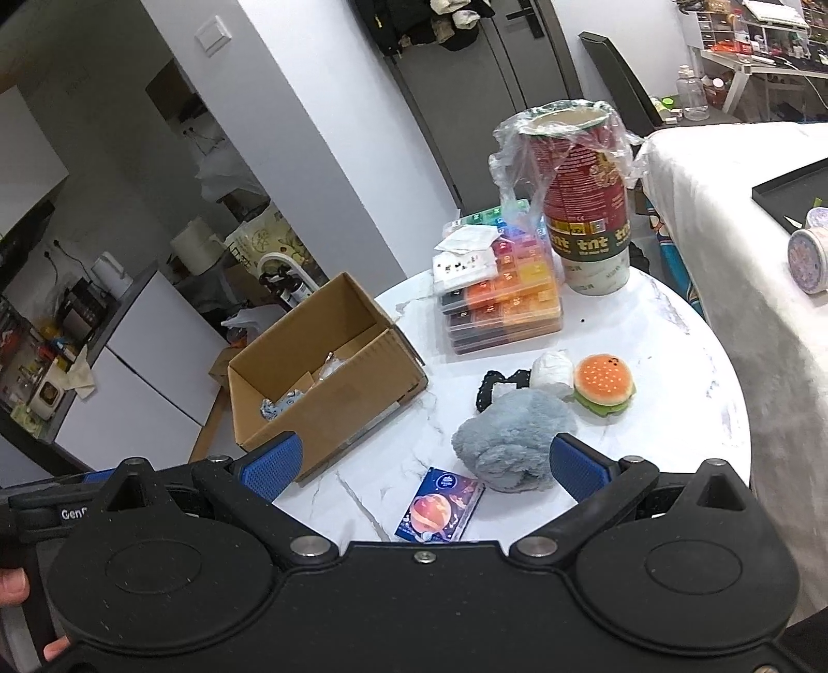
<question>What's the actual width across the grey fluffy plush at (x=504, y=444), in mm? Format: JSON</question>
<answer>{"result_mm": 87}</answer>
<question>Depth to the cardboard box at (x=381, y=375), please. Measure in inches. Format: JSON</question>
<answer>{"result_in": 15.0}</answer>
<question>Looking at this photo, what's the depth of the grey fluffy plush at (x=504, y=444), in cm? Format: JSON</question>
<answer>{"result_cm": 26.6}</answer>
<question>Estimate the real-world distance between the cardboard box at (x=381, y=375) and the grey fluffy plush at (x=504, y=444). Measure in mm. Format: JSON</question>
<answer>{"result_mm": 158}</answer>
